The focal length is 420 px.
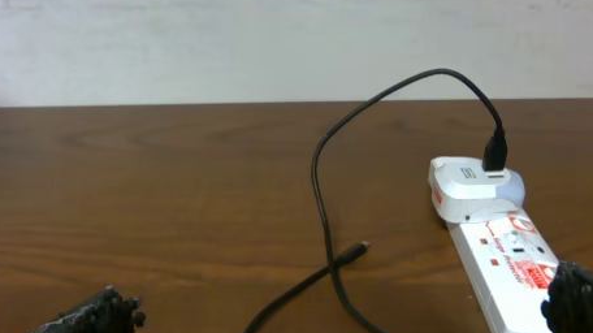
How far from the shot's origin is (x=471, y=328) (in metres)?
0.277

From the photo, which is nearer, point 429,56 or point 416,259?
point 416,259

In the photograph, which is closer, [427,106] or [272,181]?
[272,181]

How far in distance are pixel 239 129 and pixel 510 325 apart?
1.265ft

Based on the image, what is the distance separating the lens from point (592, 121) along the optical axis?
52.1 cm

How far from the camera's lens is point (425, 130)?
20.56 inches

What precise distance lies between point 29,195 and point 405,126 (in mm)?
426

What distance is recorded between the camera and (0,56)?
0.610 m

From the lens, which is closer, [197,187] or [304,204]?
[304,204]

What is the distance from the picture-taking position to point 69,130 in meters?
0.564

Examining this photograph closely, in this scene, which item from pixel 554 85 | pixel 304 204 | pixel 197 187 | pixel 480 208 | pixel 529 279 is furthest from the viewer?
pixel 554 85

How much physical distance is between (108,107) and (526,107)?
0.591 metres

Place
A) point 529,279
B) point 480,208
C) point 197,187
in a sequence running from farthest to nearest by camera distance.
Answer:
1. point 197,187
2. point 480,208
3. point 529,279

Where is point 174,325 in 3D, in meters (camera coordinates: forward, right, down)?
(0.295, -0.083, 0.109)

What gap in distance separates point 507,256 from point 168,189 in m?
0.319

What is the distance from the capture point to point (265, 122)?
55.9 centimetres

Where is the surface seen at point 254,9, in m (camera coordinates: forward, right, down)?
(0.550, -0.054, -0.204)

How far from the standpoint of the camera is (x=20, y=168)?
48.8 cm

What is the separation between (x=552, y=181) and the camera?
0.413 m

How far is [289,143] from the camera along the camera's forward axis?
0.508 m

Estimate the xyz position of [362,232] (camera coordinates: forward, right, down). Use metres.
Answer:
(0.366, 0.058, 0.057)

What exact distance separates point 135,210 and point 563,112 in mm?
544

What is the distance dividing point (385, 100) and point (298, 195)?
0.254 metres
